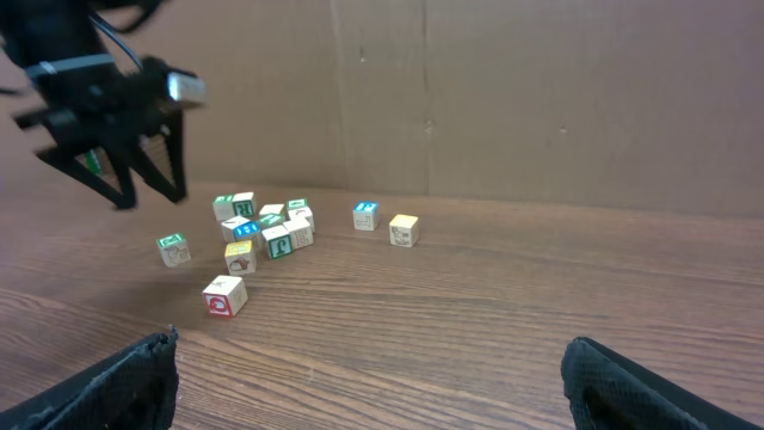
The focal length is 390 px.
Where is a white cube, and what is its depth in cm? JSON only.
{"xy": [173, 245], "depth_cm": 49.3}
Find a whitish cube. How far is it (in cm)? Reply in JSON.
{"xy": [240, 250], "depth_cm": 46.5}
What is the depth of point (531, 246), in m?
0.482
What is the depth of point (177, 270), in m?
0.491
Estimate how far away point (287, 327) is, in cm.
38.0
